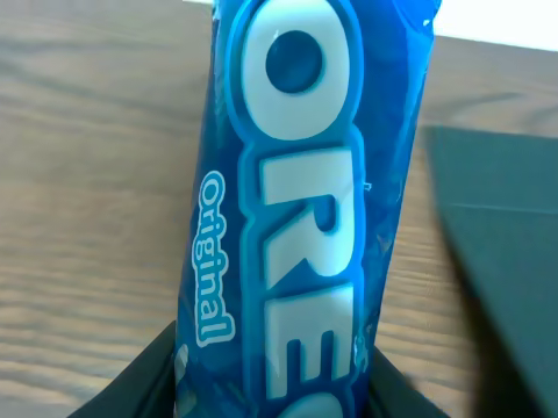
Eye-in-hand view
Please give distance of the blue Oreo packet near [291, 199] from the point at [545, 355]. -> 232mm
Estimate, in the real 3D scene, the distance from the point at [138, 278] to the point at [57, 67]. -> 198mm
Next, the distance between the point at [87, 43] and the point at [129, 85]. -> 60mm
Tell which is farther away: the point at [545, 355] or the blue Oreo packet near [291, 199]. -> The point at [545, 355]
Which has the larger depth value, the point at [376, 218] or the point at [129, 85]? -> The point at [129, 85]
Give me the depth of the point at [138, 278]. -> 257mm
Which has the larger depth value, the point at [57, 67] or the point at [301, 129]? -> The point at [57, 67]
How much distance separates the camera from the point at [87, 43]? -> 324mm
